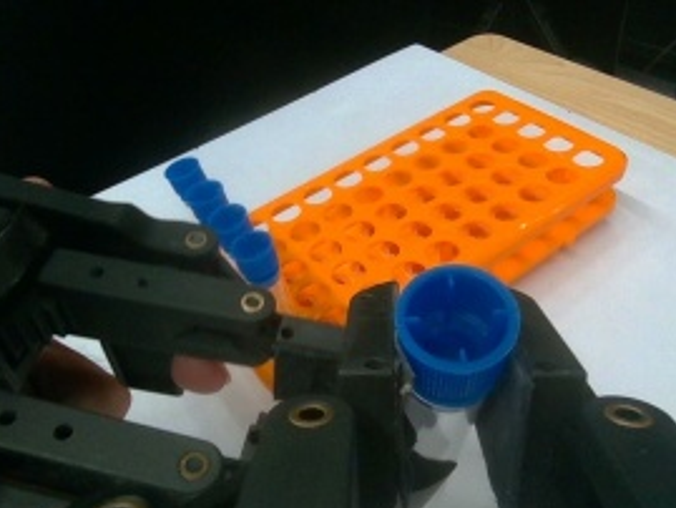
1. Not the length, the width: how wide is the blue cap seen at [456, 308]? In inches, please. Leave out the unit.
0.7
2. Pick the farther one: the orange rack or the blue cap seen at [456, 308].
orange rack
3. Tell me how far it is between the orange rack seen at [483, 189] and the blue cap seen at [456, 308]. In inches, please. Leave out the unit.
9.4
